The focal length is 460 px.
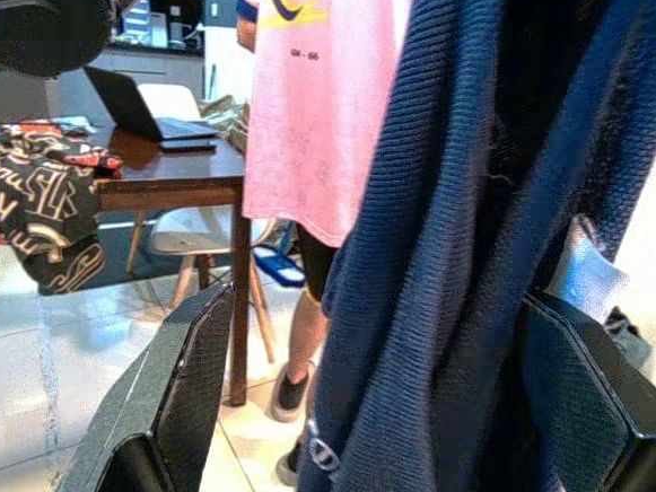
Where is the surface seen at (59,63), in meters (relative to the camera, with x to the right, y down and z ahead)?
(-0.133, -0.090, 0.221)

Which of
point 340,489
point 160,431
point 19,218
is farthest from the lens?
point 19,218

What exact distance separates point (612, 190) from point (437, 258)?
0.040m

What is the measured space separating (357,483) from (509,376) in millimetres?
42

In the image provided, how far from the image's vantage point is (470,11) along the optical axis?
0.260ft

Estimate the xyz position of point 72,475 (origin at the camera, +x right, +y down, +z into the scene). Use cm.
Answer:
(-3.6, 3.2, 6.5)

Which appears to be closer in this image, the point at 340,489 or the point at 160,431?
the point at 160,431

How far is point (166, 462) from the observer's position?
7.2 centimetres

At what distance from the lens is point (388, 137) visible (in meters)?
0.089

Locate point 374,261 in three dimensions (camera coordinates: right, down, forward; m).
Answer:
(0.010, 0.003, 0.098)

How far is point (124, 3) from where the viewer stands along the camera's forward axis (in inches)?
8.81

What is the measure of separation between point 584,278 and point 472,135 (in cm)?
4.3

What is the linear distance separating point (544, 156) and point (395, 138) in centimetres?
3.0

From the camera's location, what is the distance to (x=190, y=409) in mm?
81

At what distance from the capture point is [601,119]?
0.281ft

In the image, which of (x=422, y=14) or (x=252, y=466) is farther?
(x=252, y=466)

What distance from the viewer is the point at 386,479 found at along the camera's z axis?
98mm

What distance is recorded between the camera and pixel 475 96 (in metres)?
0.081

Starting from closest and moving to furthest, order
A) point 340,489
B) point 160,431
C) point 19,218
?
point 160,431, point 340,489, point 19,218

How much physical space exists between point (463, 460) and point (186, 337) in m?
0.070

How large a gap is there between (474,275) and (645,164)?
0.130 feet

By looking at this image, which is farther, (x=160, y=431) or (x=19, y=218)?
(x=19, y=218)

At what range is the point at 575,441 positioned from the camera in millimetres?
80
